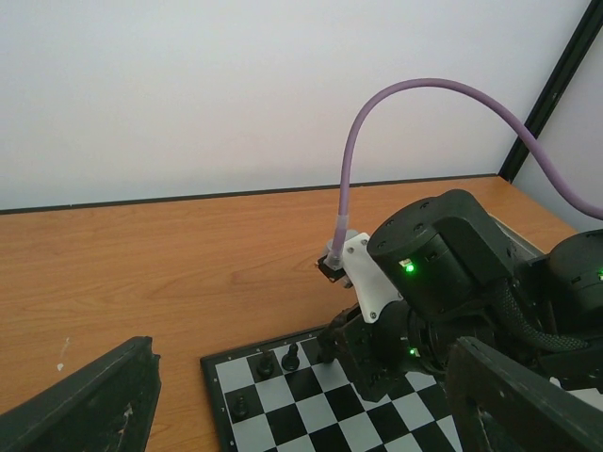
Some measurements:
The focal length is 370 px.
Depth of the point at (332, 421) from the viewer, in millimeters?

It's roughly 351 millimeters from the lens.

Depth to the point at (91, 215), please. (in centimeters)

56.8 centimeters, roughly.

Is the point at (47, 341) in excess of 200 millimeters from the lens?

yes

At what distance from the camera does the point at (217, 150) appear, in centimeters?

Looks like 63.7 centimeters.

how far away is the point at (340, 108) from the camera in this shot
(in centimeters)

About 66.8 centimeters.

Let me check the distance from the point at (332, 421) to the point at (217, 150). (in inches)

~18.2 inches

